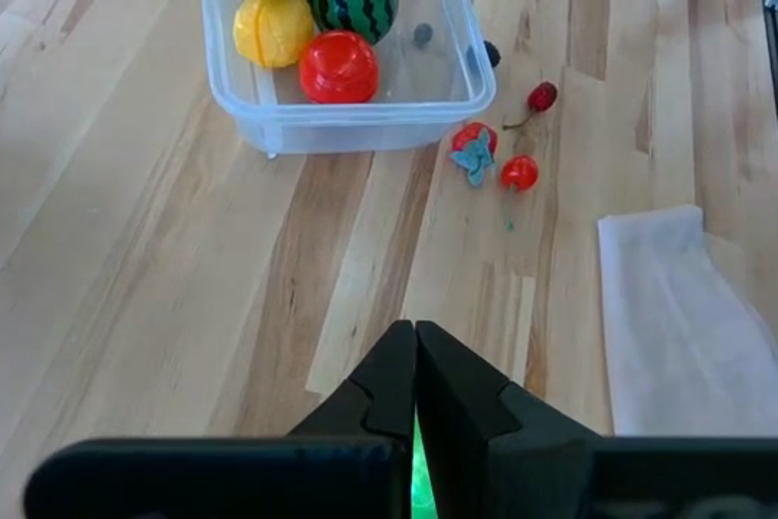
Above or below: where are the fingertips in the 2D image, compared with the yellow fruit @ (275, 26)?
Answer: Below.
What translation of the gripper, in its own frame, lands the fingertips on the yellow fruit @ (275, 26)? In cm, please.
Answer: Left: 7.9 centimeters, up: 9.7 centimeters, forward: 24.2 centimeters.
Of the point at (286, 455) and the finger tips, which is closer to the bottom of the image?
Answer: The point at (286, 455).
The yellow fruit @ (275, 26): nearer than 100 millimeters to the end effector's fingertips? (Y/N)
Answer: N.
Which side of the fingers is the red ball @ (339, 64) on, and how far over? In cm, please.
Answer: Left: 3.7 centimeters.
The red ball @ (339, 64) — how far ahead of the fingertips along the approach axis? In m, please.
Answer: Approx. 0.230 meters.
